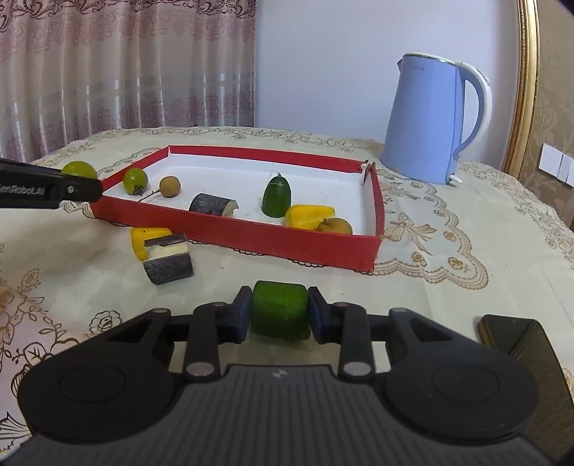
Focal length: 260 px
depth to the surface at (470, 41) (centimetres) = 68.2
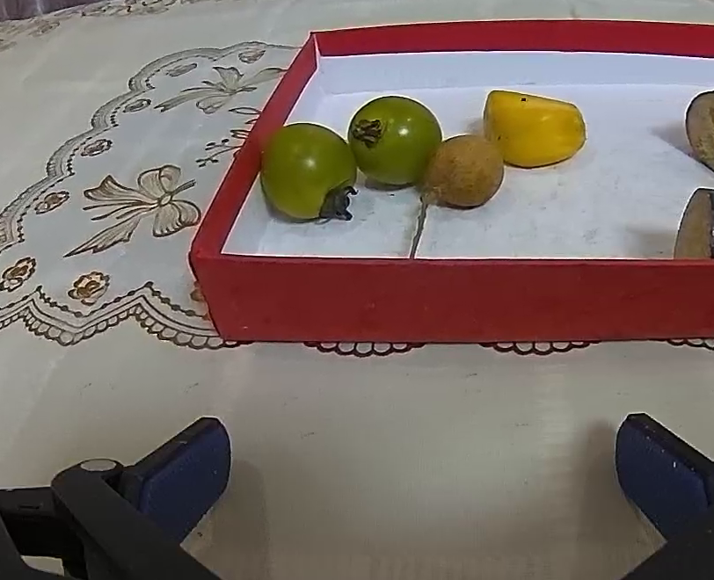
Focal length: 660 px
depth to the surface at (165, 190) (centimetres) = 28.1
